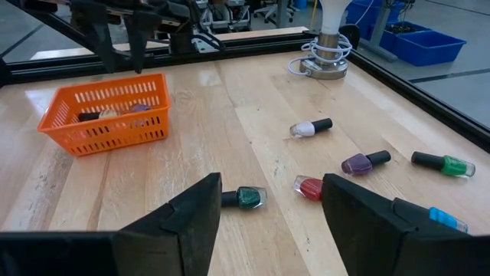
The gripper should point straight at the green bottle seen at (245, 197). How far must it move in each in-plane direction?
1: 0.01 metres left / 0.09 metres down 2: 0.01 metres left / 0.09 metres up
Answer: 1: 0.01 metres left / 0.09 metres down
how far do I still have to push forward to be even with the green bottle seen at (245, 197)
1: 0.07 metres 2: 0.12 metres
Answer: 2: 0.12 metres
